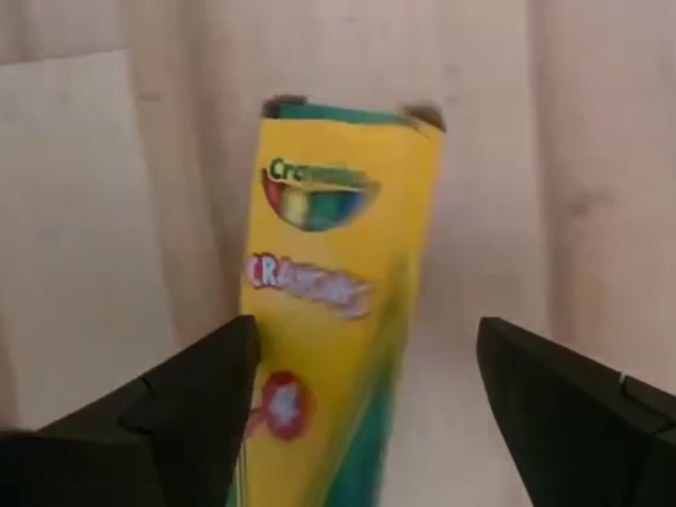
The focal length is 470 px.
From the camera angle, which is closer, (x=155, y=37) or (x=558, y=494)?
(x=558, y=494)

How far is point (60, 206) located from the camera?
111 millimetres

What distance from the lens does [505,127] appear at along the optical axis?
112mm

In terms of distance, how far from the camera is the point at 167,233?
0.370 ft

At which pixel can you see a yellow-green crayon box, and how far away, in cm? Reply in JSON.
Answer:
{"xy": [324, 271], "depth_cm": 9.9}

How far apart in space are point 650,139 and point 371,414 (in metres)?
0.092

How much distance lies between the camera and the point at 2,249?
11.2 cm

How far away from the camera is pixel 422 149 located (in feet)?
0.323

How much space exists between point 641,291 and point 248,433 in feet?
0.335

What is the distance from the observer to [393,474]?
0.404ft

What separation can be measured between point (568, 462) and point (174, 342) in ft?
0.290

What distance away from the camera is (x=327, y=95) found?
110 millimetres

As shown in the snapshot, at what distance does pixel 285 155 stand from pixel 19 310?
0.077 meters

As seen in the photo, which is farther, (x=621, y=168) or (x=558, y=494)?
(x=621, y=168)

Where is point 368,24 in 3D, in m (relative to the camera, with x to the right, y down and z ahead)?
(0.007, -0.052, 0.108)

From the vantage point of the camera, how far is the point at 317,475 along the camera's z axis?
0.343ft

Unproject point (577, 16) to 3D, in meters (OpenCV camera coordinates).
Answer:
(0.055, -0.054, 0.109)
